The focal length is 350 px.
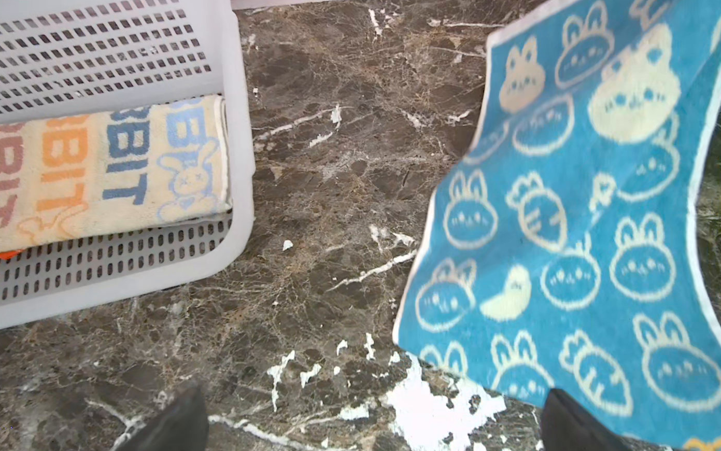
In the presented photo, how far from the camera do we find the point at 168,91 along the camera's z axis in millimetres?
383

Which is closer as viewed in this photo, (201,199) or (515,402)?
(515,402)

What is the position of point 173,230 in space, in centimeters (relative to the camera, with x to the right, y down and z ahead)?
(-18.0, 0.4, 34.3)

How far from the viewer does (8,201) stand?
13.26 inches

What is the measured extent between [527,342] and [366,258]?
0.16 m

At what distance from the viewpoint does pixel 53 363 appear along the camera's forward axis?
12.58 inches

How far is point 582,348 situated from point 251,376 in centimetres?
28.3

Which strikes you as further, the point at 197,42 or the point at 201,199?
the point at 197,42

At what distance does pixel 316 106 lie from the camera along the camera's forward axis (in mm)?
382

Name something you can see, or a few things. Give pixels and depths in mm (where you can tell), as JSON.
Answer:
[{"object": "teal towel", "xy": [587, 221]}, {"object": "folded cream towel", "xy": [92, 180], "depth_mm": 338}]

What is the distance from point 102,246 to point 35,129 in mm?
132

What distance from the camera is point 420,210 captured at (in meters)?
0.34

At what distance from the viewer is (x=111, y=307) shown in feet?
1.08

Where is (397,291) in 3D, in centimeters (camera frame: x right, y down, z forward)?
(3.4, 5.6, 32.4)

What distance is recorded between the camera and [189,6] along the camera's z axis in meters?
0.32

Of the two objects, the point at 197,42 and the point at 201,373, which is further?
the point at 197,42

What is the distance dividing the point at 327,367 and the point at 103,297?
172 millimetres

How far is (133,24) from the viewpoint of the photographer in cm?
32.8
